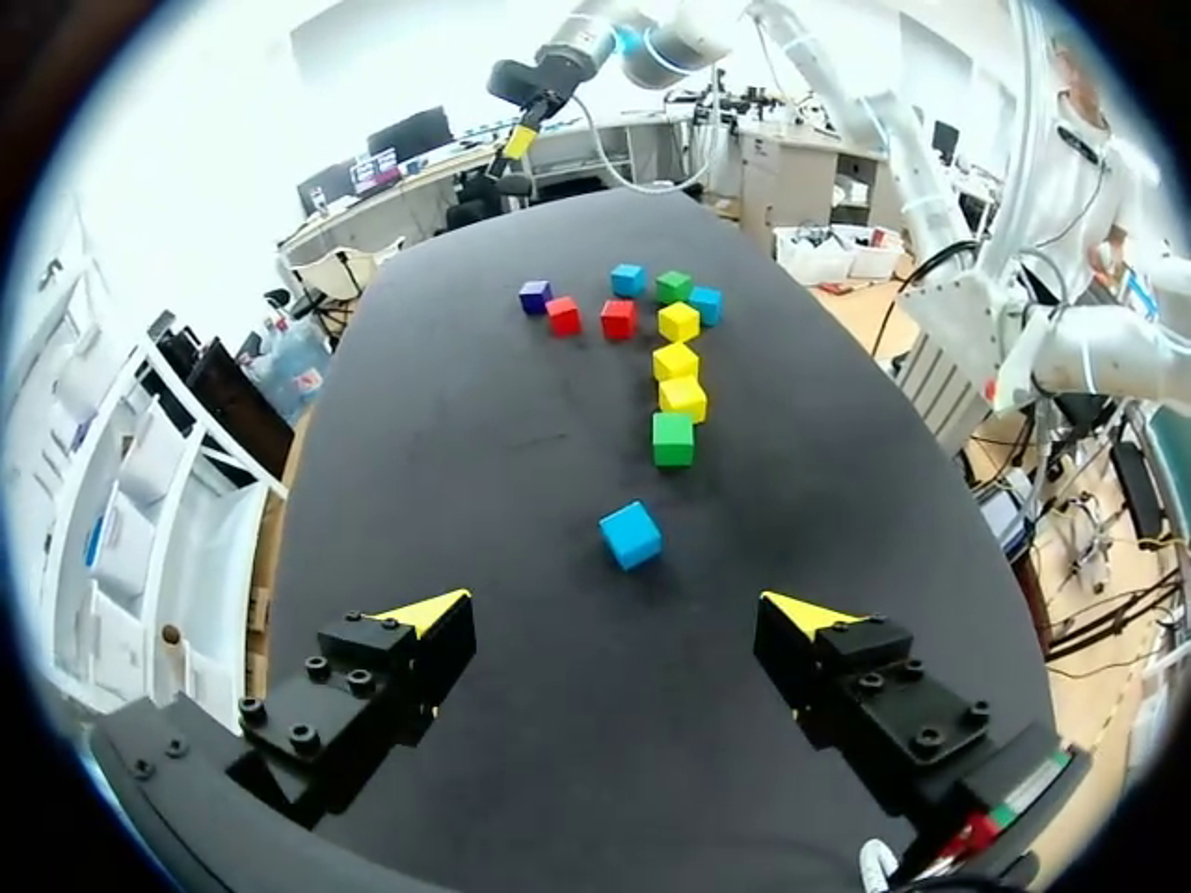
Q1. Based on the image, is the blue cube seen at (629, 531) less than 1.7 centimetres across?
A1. Nope

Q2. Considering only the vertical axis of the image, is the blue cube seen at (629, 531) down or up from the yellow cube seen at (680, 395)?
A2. Down

